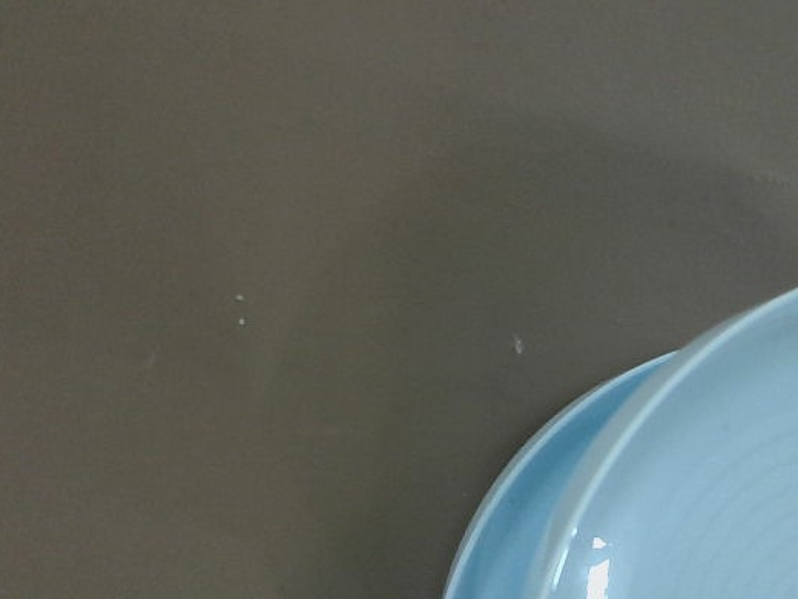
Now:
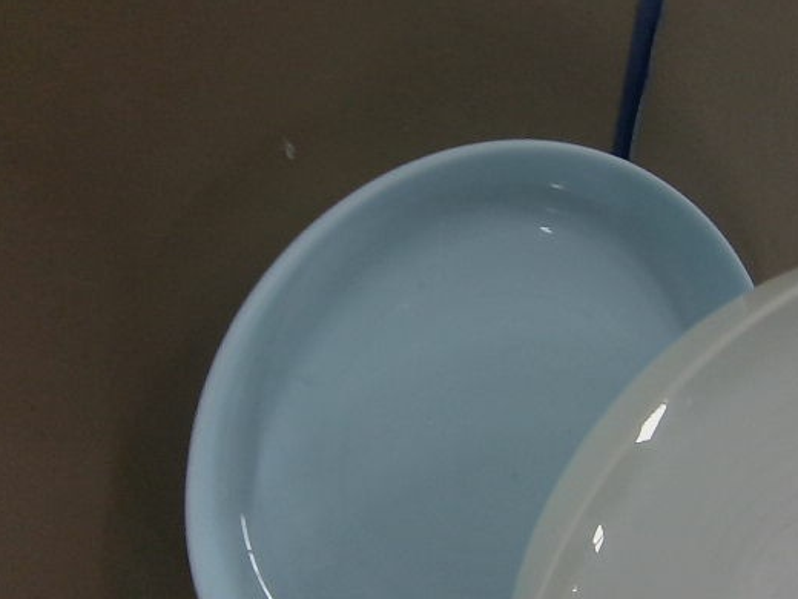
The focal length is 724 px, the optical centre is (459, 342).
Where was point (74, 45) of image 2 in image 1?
[341, 261]
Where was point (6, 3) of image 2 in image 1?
[290, 229]
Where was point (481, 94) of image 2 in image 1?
[679, 280]
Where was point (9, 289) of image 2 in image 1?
[273, 480]
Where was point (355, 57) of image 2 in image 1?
[573, 255]
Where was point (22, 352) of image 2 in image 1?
[278, 537]
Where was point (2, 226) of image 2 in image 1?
[271, 423]
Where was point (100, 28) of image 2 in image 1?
[364, 245]
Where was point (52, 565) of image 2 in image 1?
out of view
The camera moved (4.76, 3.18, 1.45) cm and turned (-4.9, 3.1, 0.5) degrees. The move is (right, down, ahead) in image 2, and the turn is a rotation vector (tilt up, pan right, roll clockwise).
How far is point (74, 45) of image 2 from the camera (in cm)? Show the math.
Match in image 1: (341, 261)
Lens distortion: small
Without the rotation = (341, 261) rotated by (4.9, -3.1, -0.5) degrees = (297, 198)
Disparity in x = 297 - 74 = 223 px
Pixels from centre = 297 - 459 = -162 px
Depth = (focal length × move right - pixels from centre × move ahead) / disparity = (724 × 4.76 - (-162) × 1.45) / 223 = (3446.24 - (-234.9)) / 223 = 3681.14 / 223 = 16.5 cm
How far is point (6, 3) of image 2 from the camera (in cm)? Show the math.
Match in image 1: (290, 229)
Lens distortion: small
Without the rotation = (290, 229) rotated by (4.9, -3.1, -0.5) degrees = (243, 164)
Disparity in x = 243 - 6 = 237 px
Pixels from centre = 243 - 459 = -216 px
Depth = (focal length × move right - pixels from centre × move ahead) / disparity = (724 × 4.76 - (-216) × 1.45) / 237 = (3446.24 - (-313.2)) / 237 = 3759.44 / 237 = 15.9 cm
